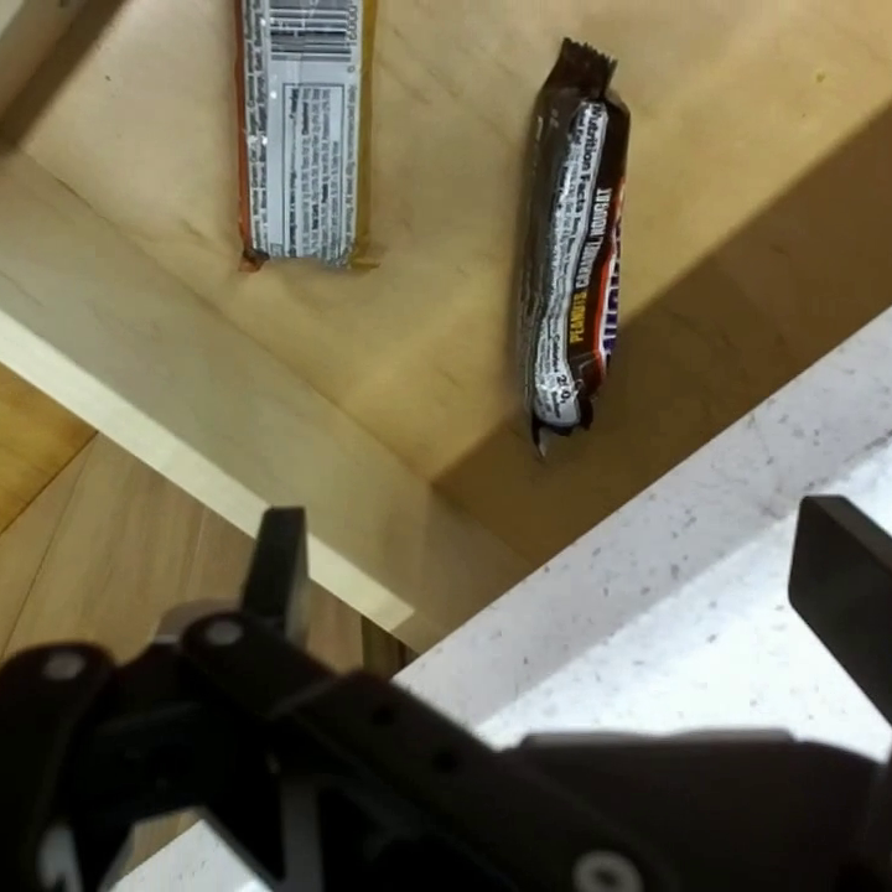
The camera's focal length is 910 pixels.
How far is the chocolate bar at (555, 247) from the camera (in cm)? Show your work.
Real size ≈ 3.2 cm
Edges: (521, 245), (617, 251)
Size in pixels = √((617 − 521)² + (251 − 245)²) = 96 px
Distance = focal length × real size ÷ size in pixels = 910 × 3.2 ÷ 96 = 30.3 cm
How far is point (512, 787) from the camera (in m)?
0.080
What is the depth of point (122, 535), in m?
0.714
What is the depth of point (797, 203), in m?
0.313
